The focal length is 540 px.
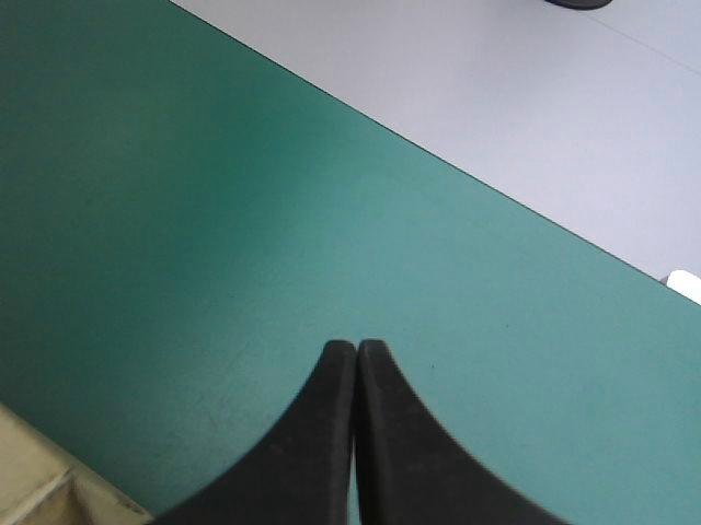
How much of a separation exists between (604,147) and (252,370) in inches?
19.32

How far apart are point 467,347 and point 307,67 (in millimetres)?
361

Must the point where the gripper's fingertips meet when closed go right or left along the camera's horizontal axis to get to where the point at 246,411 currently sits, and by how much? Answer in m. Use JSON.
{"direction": "left", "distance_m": 0.085}

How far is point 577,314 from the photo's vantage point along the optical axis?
544 mm

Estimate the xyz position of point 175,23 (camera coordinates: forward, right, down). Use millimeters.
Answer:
(623, -198, -244)

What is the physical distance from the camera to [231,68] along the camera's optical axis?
0.61 m

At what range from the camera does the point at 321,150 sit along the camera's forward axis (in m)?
0.58

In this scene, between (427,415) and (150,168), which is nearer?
(427,415)

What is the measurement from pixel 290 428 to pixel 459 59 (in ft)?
2.19

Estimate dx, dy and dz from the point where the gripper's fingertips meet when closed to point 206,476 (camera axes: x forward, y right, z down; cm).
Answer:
(29.4, -11.0, 15.1)

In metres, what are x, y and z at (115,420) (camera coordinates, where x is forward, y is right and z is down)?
(0.423, -0.181, 0.143)

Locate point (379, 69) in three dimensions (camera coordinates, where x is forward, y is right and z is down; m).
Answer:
(0.648, 0.036, -0.201)

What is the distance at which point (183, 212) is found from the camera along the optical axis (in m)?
0.52

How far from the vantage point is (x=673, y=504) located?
47.4 cm

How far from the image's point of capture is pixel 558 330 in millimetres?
531

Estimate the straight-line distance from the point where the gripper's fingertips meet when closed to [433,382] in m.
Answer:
0.38

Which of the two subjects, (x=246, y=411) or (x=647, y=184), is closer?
(x=246, y=411)

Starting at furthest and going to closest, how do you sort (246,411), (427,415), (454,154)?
(454,154) → (246,411) → (427,415)

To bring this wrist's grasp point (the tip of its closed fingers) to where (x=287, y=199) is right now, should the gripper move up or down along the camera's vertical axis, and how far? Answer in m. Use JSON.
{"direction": "up", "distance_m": 0.070}

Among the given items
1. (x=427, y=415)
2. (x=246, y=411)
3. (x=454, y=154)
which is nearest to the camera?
(x=427, y=415)

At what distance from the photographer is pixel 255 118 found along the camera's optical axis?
58.1 cm

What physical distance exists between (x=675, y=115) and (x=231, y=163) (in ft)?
1.87

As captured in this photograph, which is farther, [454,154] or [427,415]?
[454,154]

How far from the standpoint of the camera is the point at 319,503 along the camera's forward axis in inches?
2.46

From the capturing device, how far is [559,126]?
2.165 ft

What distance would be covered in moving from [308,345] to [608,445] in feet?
0.93

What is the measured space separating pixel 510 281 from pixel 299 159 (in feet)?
0.82
